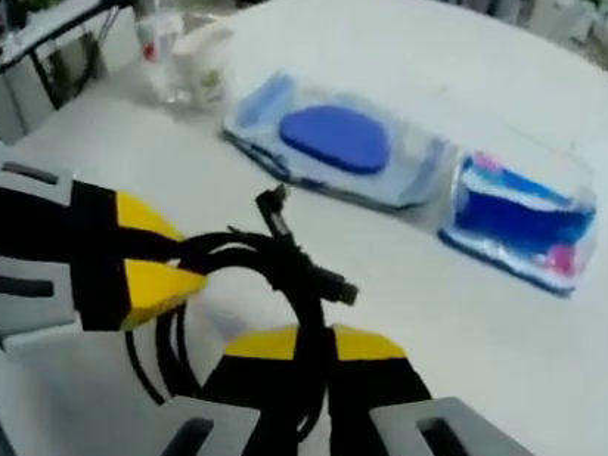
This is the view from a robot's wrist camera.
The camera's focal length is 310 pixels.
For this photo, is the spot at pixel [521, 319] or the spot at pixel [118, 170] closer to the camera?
spot at pixel [521, 319]
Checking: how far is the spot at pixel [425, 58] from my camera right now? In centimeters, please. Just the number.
41.2
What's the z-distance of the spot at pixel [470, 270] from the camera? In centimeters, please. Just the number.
20.9
